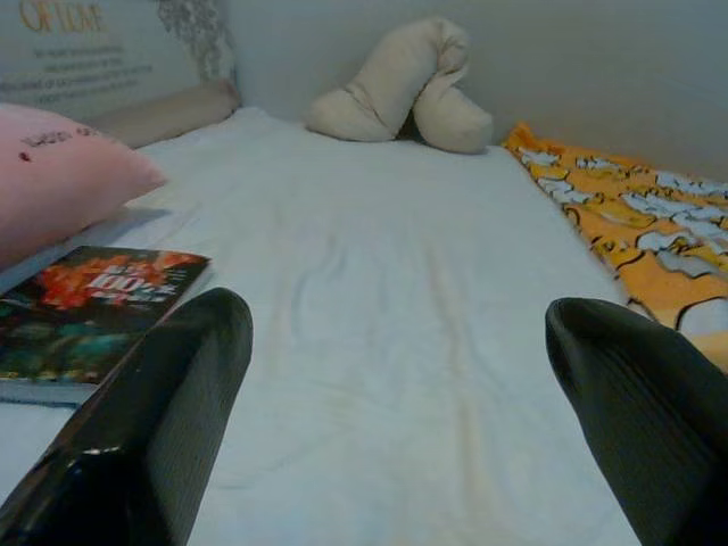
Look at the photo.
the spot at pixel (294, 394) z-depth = 13.9 inches.
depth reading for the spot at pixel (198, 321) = 3.2 inches.
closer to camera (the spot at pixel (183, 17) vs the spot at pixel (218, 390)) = The spot at pixel (218, 390).
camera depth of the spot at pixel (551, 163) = 44.8 inches.
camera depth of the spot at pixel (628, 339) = 3.0 inches.
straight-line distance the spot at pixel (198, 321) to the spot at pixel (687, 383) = 3.0 inches.
